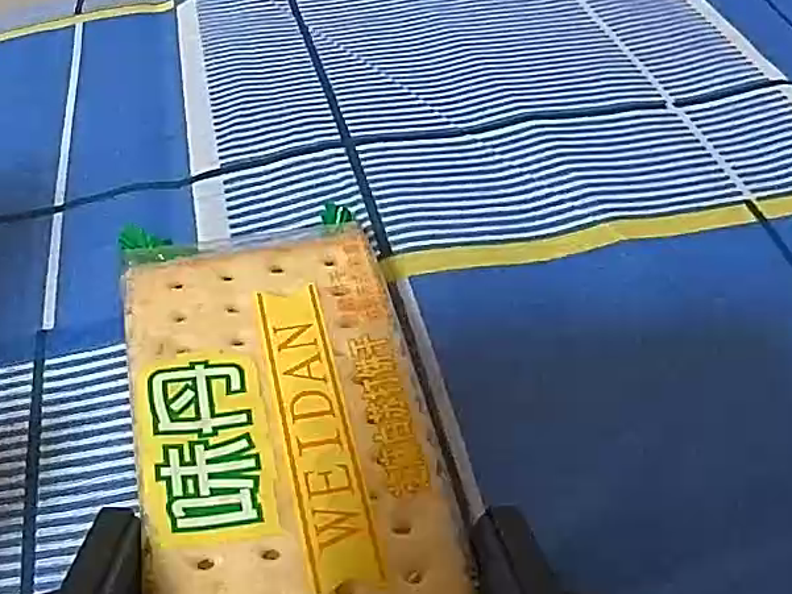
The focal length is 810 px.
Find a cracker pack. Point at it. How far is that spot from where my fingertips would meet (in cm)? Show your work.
Where the fingertips would meet: pixel (314, 531), depth ≈ 12.9 cm
Cracker pack: pixel (291, 482), depth ≈ 12.0 cm
Ahead = object depth − fingertip depth = 12.0 − 12.9 = -0.9 cm
Right of the fingertips ≈ -0.4 cm
Down from the fingertips ≈ -1.0 cm
Distance = √(ahead² + right² + down²) = √((-0.9)² + (-0.4)² + (-1.0)²) = 1.4 cm
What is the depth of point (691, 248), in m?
0.17
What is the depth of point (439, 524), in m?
0.12
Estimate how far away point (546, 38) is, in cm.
24.0
